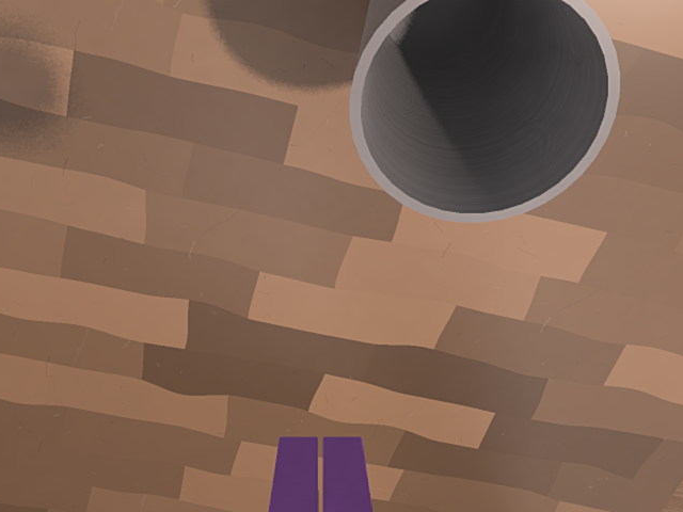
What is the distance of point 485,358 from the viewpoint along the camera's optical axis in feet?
1.32

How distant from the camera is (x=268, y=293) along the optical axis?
0.38 meters

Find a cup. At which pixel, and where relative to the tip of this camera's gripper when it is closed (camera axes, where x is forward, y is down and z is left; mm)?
[481,102], offset (129, -92, -52)

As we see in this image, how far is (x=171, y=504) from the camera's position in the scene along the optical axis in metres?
0.46

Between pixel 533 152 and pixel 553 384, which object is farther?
pixel 553 384

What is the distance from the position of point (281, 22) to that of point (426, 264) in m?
0.13

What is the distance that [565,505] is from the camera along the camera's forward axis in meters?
0.46

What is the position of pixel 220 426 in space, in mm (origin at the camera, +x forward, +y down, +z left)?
(423, 88, 63)

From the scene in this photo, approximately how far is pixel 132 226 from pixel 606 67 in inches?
8.67

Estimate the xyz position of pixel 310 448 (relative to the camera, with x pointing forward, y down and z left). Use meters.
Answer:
(0.145, 0.034, 0.006)

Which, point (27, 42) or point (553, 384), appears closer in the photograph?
point (27, 42)

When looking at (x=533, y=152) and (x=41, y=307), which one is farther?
(x=41, y=307)

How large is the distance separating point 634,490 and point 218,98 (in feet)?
1.02

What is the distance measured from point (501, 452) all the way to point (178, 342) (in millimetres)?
180

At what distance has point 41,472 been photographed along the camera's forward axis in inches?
17.33

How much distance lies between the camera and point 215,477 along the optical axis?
0.44 meters

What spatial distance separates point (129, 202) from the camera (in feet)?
1.16

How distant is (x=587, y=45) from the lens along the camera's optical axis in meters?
0.22
